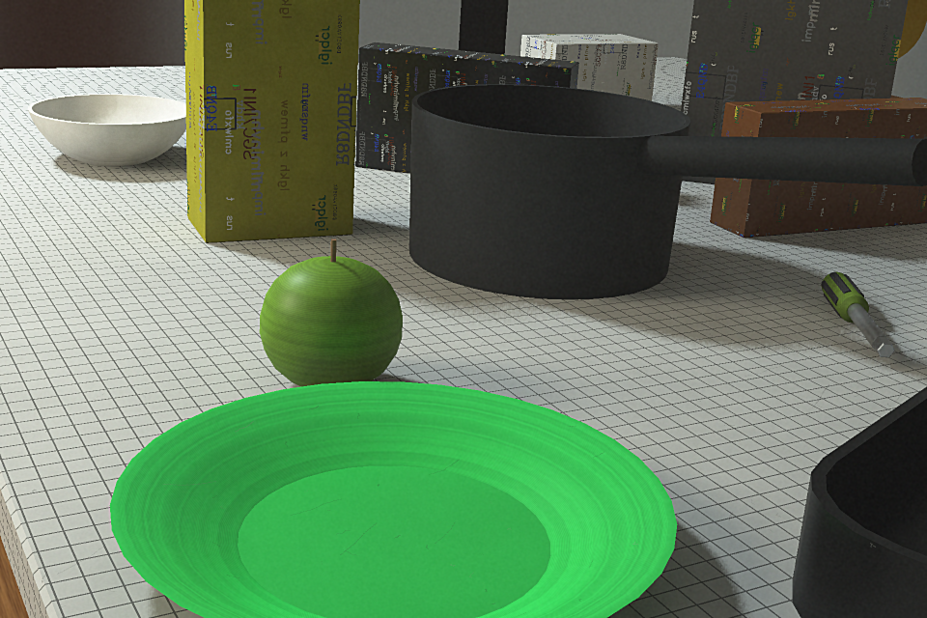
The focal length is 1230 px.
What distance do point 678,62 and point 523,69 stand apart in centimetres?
81.0

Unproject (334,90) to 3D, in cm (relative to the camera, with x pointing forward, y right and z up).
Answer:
(76.5, -8.0, 13.6)

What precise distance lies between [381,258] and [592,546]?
36.3 centimetres

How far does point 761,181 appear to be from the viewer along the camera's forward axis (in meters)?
0.842

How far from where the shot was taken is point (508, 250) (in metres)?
0.698

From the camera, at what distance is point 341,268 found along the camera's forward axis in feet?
1.784

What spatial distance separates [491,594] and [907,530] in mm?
171

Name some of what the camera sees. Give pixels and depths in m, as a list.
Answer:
- screwdriver (855, 310): 0.681 m
- plate (391, 508): 0.456 m

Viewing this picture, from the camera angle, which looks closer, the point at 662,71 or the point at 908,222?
the point at 908,222

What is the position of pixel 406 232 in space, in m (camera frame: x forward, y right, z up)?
(0.817, -0.038, 0.051)

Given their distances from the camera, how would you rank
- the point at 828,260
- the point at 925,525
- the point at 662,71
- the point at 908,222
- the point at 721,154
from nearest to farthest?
the point at 925,525
the point at 721,154
the point at 828,260
the point at 908,222
the point at 662,71

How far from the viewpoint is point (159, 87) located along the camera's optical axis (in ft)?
4.144

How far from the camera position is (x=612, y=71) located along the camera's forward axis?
124.7 centimetres

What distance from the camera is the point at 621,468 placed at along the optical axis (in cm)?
46.3

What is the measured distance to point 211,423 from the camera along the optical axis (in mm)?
477

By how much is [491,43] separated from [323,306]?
369.8 cm

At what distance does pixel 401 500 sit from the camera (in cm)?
46.2

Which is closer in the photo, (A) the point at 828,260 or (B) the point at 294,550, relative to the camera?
(B) the point at 294,550
